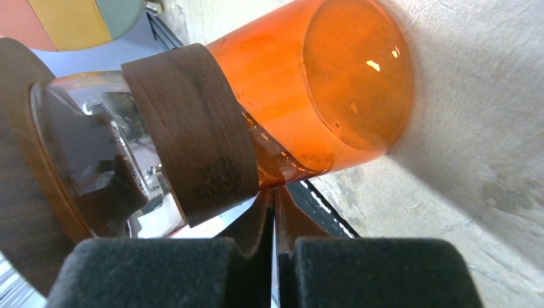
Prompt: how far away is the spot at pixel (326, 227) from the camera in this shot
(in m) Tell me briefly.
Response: From where the picture was taken, the spot at pixel (326, 227) is about 0.239 m away.

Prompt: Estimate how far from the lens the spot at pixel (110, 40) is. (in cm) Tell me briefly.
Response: The camera is separated from the spot at pixel (110, 40) by 45.6 cm.

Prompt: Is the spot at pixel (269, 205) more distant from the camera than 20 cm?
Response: Nope.

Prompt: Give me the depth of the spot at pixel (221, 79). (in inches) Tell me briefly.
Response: From where the picture was taken, the spot at pixel (221, 79) is about 3.9 in away.

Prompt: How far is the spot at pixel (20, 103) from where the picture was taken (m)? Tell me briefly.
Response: The camera is separated from the spot at pixel (20, 103) by 0.077 m.

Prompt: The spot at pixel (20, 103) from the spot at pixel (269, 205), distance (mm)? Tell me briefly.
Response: Straight-line distance, the spot at pixel (20, 103) to the spot at pixel (269, 205): 83 mm.

